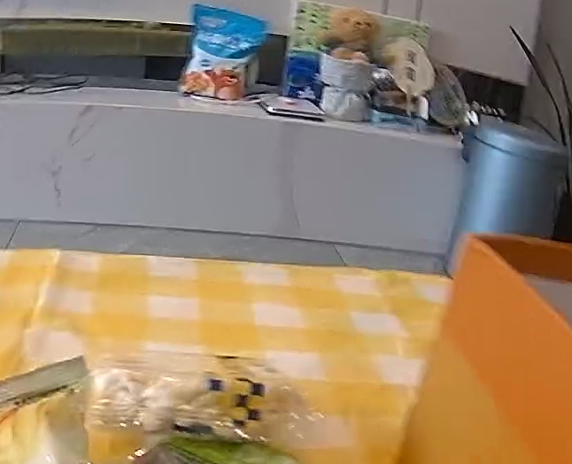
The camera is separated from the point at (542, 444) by 0.16 m.
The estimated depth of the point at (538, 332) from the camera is 0.17 m.
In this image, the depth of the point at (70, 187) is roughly 1.52 m.
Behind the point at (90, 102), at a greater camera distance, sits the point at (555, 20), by 0.37 m.
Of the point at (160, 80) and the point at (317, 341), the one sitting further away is the point at (160, 80).
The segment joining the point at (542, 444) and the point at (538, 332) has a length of 0.03 m.
